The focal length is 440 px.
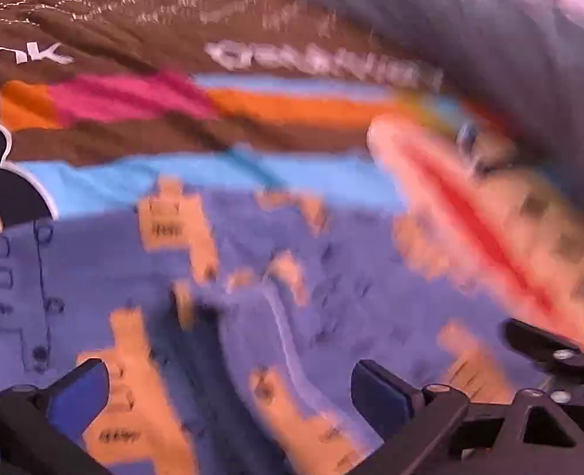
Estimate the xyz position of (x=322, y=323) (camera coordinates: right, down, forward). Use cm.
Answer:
(1.7, 4.5, 22.7)

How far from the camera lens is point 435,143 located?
0.462m

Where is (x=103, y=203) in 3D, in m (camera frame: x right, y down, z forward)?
(-0.118, -0.023, 0.255)

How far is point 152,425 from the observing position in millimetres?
158

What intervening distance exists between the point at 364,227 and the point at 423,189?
0.114 meters

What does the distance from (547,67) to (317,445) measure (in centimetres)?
57.0

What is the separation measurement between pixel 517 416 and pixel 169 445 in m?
0.131

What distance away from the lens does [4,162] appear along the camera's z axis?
0.254 meters

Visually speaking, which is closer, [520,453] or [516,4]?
[520,453]

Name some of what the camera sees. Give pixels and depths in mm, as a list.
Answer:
- bulky grey duvet (488, 14): 558 mm
- bedspread (121, 31): 489 mm

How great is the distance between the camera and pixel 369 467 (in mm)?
67

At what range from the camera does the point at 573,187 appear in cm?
50.9

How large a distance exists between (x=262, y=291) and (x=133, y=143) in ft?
0.596

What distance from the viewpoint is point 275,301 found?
0.205 m

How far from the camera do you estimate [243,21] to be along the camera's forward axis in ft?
2.023

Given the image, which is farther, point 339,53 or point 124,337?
point 339,53

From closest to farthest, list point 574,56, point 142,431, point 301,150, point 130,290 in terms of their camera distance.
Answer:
point 142,431 < point 130,290 < point 301,150 < point 574,56

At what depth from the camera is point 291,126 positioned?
0.395 metres
